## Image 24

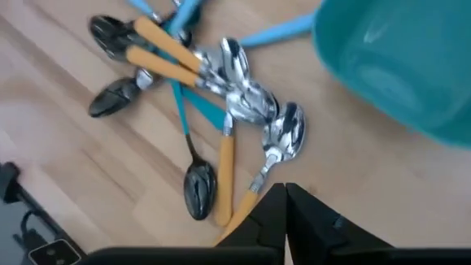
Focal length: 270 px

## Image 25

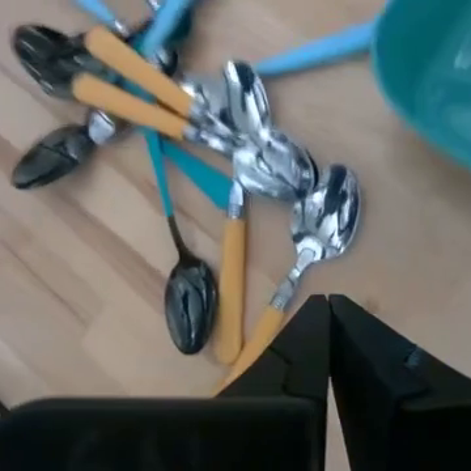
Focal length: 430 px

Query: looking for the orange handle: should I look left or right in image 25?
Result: left
